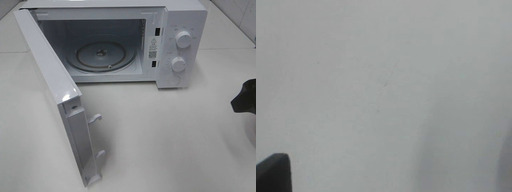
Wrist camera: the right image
Pixel x=299, y=133 sits 0.289 meters from the camera.
Measured from the camera, pixel x=396, y=118 is 0.282 meters away.
The distance from the camera to pixel x=309, y=95 is 0.291 meters.
The distance from pixel x=396, y=118 to pixel x=471, y=42 is 0.086 meters.
